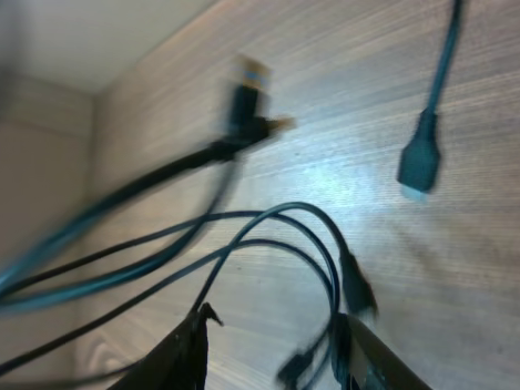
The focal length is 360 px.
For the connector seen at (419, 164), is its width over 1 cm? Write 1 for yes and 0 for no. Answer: 1
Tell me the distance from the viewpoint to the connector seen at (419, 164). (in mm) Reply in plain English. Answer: From the lens, the connector seen at (419, 164) is about 296 mm away.
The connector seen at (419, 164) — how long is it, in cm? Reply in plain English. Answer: The longest measurement of the connector seen at (419, 164) is around 7.4 cm.
